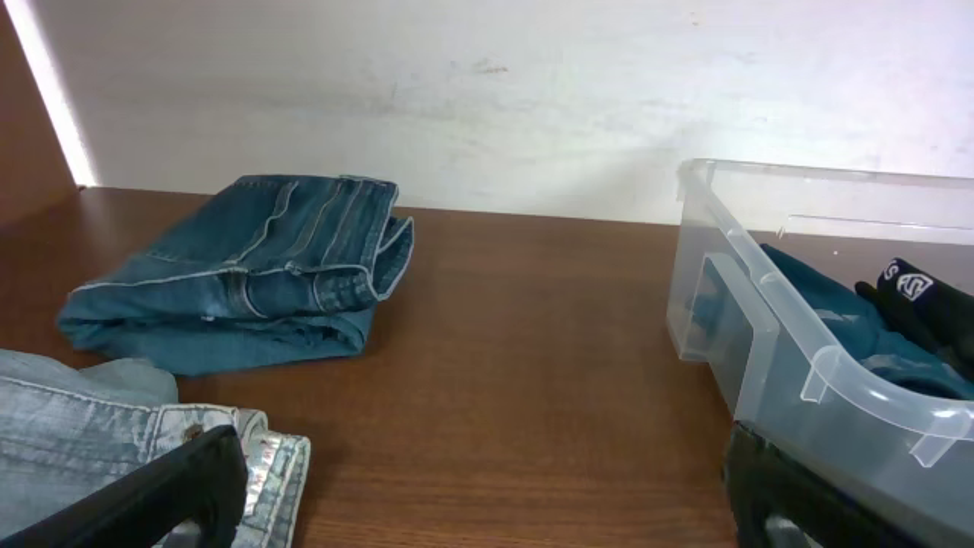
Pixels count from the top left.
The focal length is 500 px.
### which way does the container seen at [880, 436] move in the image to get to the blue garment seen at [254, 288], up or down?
up

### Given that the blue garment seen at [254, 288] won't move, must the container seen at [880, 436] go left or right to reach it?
left

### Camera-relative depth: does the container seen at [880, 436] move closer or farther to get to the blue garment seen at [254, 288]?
farther

